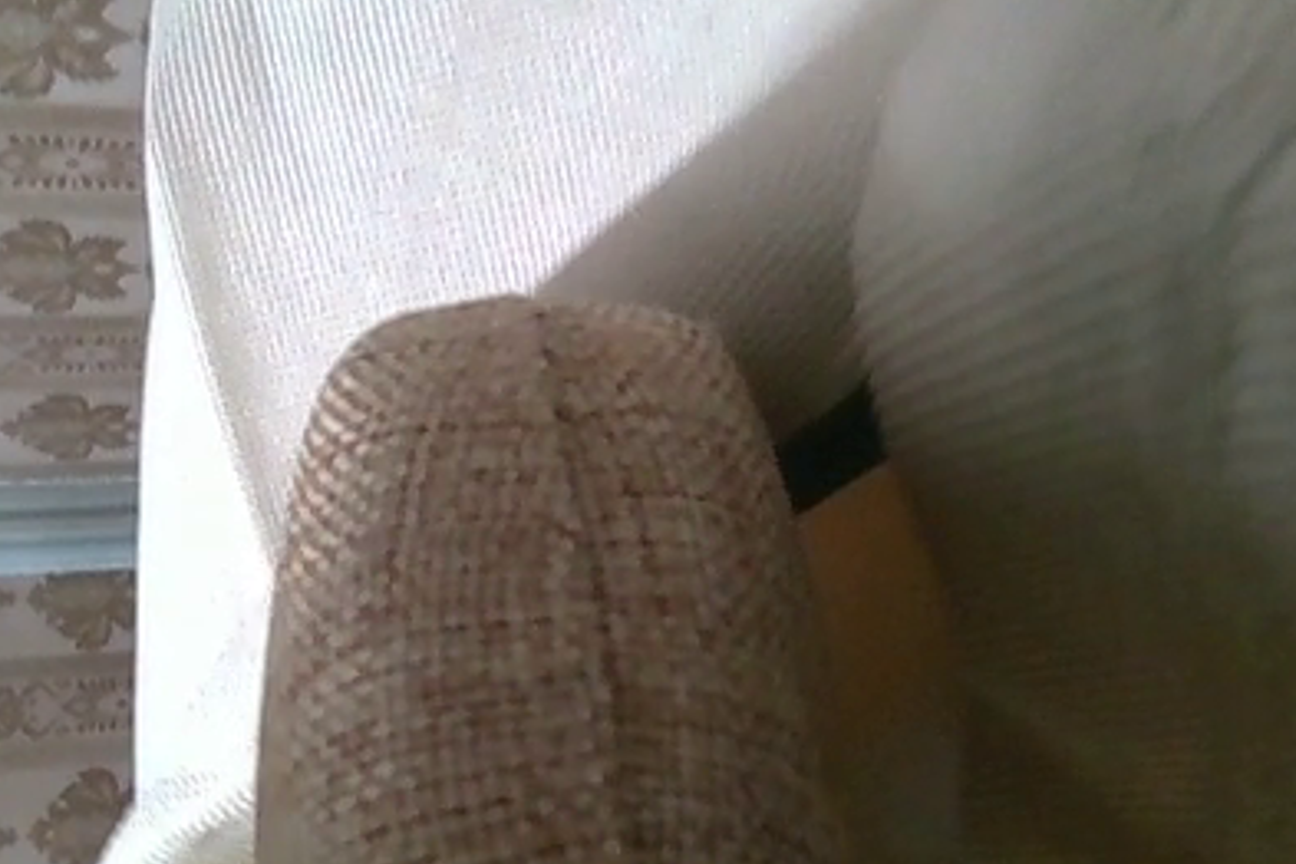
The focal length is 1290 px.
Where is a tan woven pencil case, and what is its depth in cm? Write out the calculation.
Position in the image: (552, 727)
Edges: (258, 806), (832, 806)
Span in pixels = 832 − 258 = 574 px
Real span ≈ 2.7 cm
Depth = focal length × real span ÷ span in pixels = 1290 × 2.7 ÷ 574 = 6.1 cm
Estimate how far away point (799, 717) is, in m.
0.062
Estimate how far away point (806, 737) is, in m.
0.062
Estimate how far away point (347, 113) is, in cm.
17.2
